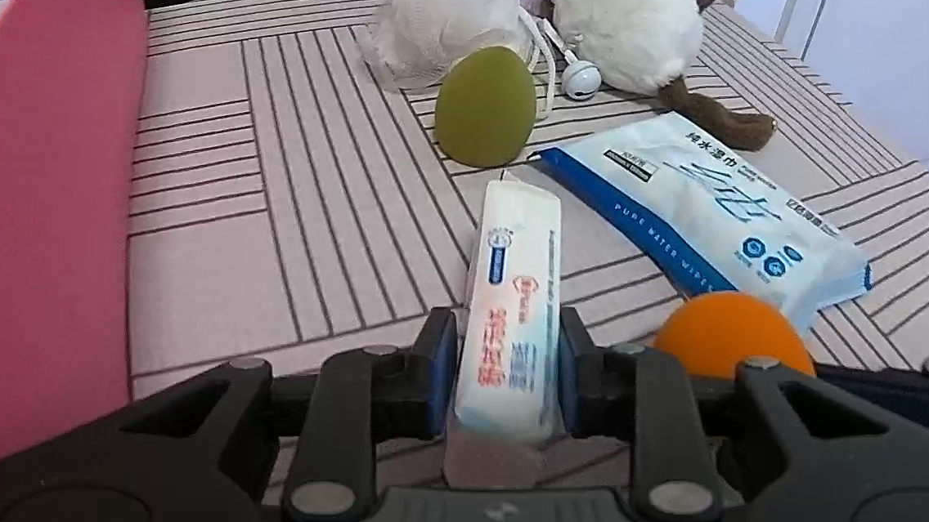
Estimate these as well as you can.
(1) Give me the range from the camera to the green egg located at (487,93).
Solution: About 22.8 centimetres
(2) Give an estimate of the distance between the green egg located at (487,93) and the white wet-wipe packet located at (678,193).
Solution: About 7.9 centimetres
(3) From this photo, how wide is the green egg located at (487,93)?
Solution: About 3.8 centimetres
